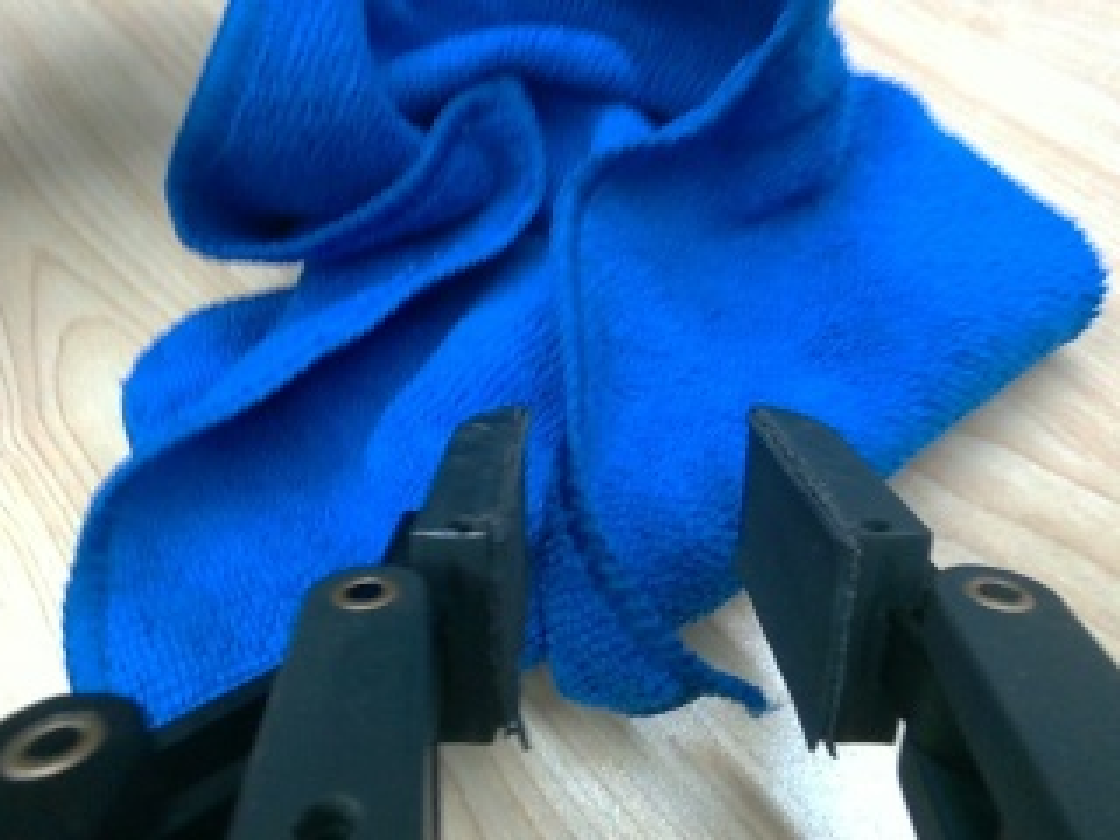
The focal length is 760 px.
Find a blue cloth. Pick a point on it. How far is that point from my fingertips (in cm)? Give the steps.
Where the fingertips would meet: at (632, 463), depth ≈ 11.2 cm
Blue cloth: at (701, 260), depth ≈ 14.6 cm
Forward = object depth − fingertip depth = 14.6 − 11.2 = 3.4 cm
Right of the fingertips ≈ 1.6 cm
Down from the fingertips ≈ -3.7 cm
Straight-line distance = √(forward² + right² + down²) = √(3.4² + 1.6² + (-3.7)²) = 5.3 cm
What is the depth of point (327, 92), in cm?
13.7
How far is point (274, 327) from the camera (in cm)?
16.3
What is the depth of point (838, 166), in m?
0.159
